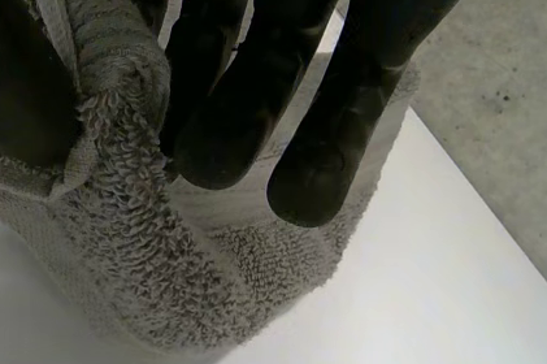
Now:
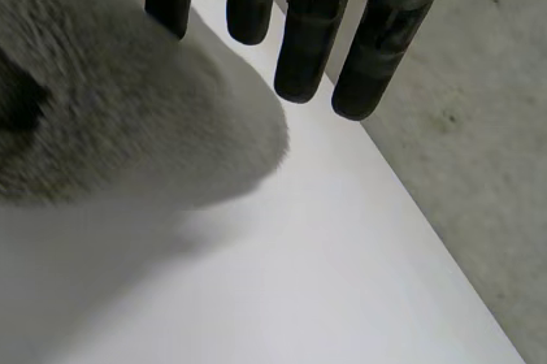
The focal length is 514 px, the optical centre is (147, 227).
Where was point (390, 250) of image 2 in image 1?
[435, 229]
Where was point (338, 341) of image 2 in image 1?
[368, 308]
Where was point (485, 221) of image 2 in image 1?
[545, 199]
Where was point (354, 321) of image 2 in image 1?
[386, 292]
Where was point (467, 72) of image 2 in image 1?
[520, 51]
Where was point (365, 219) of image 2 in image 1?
[409, 200]
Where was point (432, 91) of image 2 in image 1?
[484, 72]
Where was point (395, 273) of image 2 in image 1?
[438, 251]
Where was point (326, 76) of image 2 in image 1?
hidden
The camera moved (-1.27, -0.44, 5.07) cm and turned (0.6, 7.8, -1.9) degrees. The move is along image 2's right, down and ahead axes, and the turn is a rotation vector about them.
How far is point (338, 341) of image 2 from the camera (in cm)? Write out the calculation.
Same point in image 1: (368, 308)
Lens distortion: small
Corrected for the turn = (368, 308) rotated by (-0.6, -7.8, 1.9) degrees = (287, 315)
Disparity in x = 287 - 338 = -51 px
Pixels from centre = 287 - 147 = 140 px
Depth = (focal length × move right - pixels from centre × move ahead) / disparity = (514 × (-1.27) - 140 × 5.07) / (-51) = (-652.78 - 709.8) / (-51) = -1362.58 / (-51) = 26.7 cm
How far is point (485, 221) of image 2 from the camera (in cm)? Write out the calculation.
Same point in image 1: (545, 199)
Lens distortion: too large to triangulate
Depth ≈ 53.6 cm
